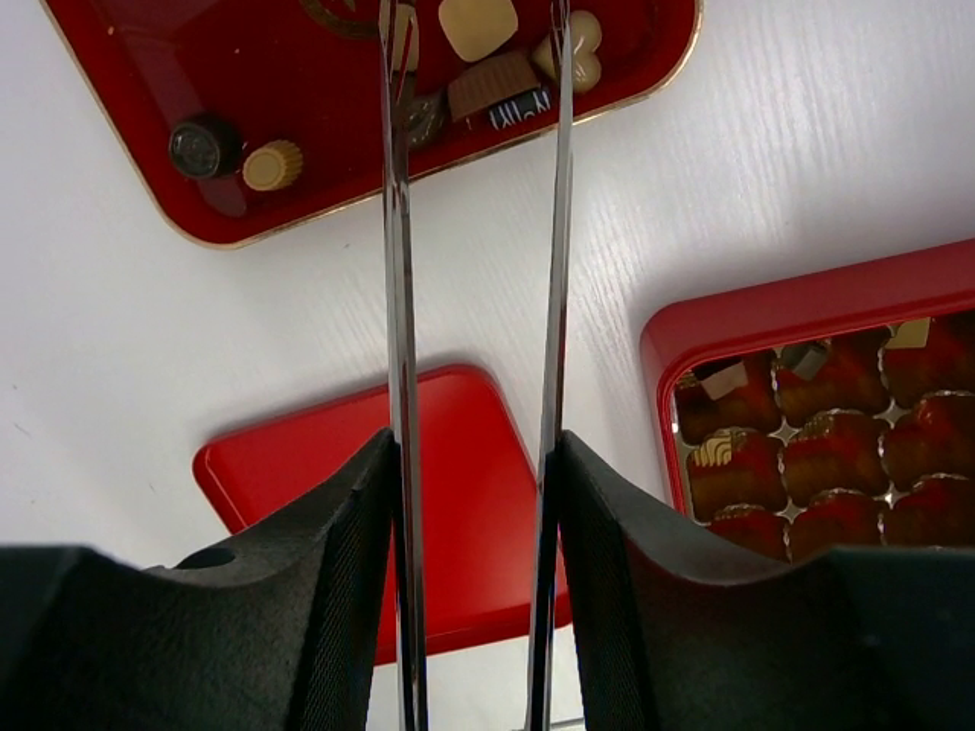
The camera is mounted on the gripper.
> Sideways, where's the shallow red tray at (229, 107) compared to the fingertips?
Just about 10.9 centimeters left.
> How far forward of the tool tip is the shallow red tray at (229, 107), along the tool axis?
It's 17.4 centimeters.
